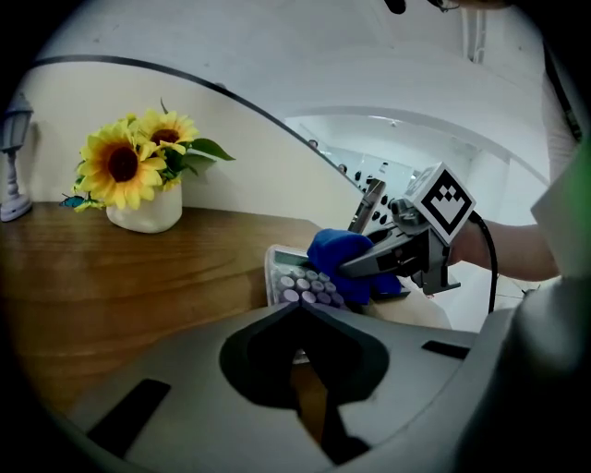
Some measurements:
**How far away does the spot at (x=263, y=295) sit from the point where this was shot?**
It's roughly 6.1 inches from the lens.

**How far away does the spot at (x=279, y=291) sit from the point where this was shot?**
It's roughly 5.7 inches from the lens.

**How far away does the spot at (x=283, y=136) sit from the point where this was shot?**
It's roughly 13.4 inches from the lens.

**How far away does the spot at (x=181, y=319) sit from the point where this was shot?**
It's roughly 3.5 inches from the lens.

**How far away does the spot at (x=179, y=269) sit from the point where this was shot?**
It's roughly 5.2 inches from the lens.

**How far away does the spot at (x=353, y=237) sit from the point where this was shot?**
It's roughly 7.1 inches from the lens.

